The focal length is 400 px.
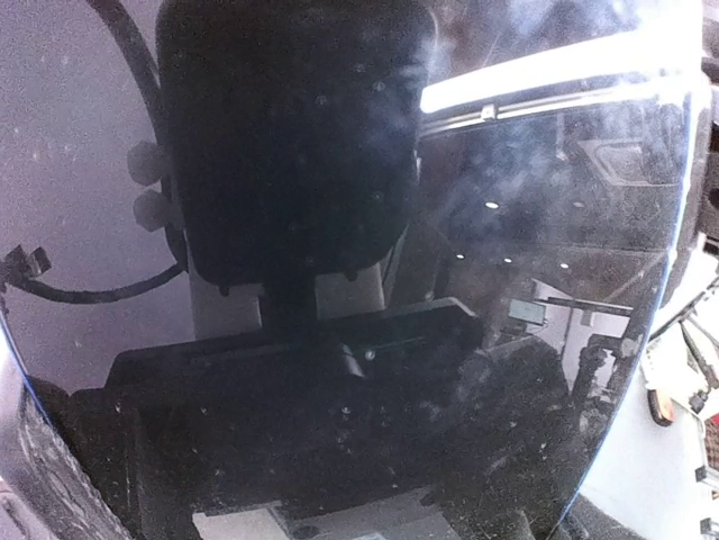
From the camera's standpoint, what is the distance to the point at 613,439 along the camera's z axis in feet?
1.616

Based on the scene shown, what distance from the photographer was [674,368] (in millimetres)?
573

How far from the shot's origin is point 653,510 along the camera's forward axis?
1.389 feet

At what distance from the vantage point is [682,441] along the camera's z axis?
54.6 cm

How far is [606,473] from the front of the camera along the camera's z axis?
17.45 inches

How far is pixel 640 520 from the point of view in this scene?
1.321 feet

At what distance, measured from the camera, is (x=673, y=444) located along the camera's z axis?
531mm

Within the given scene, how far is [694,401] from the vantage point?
0.541 m

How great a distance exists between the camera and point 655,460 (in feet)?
1.616

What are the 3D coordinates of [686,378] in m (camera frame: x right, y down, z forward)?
(0.613, 0.202, 0.550)
